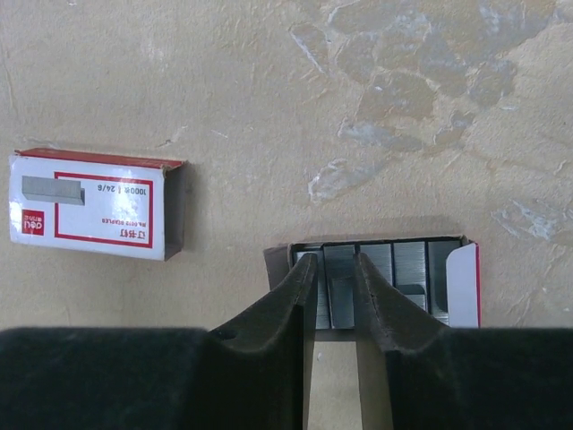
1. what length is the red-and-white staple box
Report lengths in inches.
2.8
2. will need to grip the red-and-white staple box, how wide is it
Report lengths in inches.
1.6
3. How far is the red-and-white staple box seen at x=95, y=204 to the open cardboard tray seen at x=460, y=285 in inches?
5.7
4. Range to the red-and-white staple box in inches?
6.0
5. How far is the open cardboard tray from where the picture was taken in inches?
5.6
